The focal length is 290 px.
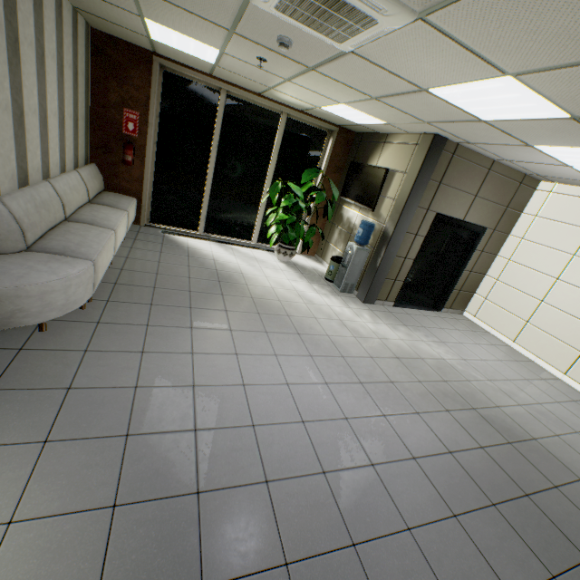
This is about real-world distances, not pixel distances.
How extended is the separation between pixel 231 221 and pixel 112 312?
4.40m

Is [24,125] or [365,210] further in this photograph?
[365,210]

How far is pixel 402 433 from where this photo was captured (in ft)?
9.97

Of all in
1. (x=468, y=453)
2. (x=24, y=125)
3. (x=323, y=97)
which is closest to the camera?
(x=468, y=453)

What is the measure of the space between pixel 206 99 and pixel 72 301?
513cm

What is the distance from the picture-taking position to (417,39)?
2.25 metres

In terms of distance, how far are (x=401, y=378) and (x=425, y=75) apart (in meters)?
3.50

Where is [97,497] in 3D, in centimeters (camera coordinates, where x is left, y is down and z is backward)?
(121, 130, -182)

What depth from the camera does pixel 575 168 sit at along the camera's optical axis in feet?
14.4

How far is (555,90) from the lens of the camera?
2359mm

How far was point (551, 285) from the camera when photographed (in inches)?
226

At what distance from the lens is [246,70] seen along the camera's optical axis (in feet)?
15.1

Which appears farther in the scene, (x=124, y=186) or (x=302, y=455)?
(x=124, y=186)

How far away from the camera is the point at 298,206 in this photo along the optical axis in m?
7.00

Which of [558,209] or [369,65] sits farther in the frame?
[558,209]

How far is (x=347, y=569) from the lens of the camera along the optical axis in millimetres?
1840

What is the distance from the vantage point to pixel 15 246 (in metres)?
2.89

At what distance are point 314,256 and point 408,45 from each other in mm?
6051

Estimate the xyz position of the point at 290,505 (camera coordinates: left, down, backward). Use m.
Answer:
(0.00, 1.55, -2.09)

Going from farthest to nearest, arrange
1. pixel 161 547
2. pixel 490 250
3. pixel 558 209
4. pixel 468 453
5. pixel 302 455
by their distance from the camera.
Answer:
pixel 490 250
pixel 558 209
pixel 468 453
pixel 302 455
pixel 161 547

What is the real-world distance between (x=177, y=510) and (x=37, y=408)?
53.1 inches

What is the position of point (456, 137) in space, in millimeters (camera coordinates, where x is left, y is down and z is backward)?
(-2708, -2487, -4723)

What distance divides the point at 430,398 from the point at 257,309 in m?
2.70
